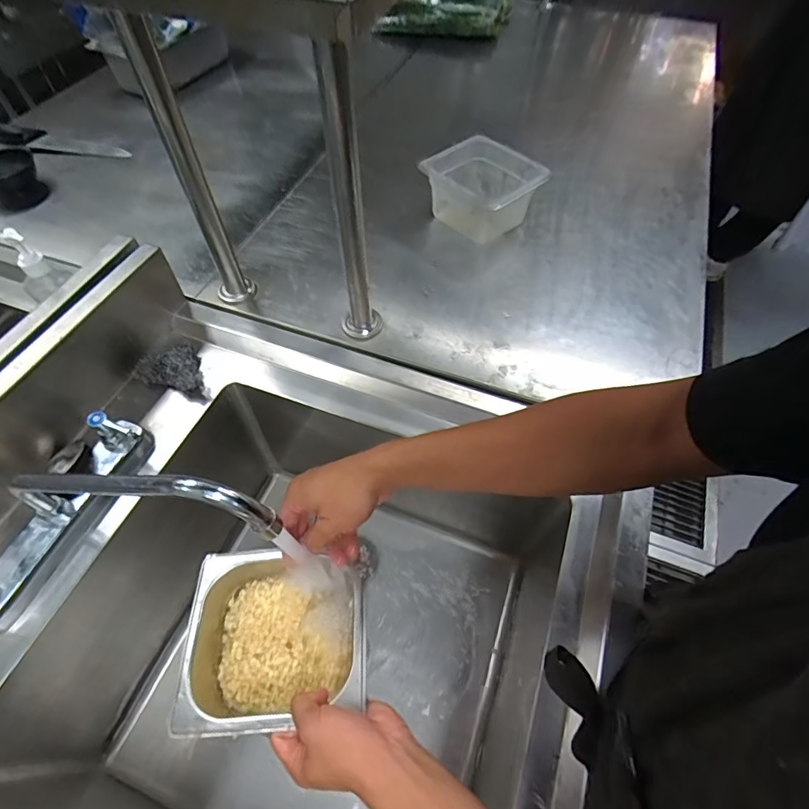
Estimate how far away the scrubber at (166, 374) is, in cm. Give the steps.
Endpoints: (133, 374), (203, 374)
Actual size ≈ 10.2 cm
Size in the image = 203 - 133 = 70 px
Focal length ≈ 470 px
Distance from the camera = focal length · actual size / size in the image = 470 · 10.2 / 70 = 68.5 cm
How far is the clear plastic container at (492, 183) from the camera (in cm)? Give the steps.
Endpoints: (420, 161), (522, 222)
Actual size ≈ 20.5 cm
Size in the image = √((522 - 420)² + (222 - 161)²) = 119 px
Distance from the camera = focal length · actual size / size in the image = 470 · 20.5 / 119 = 81.0 cm
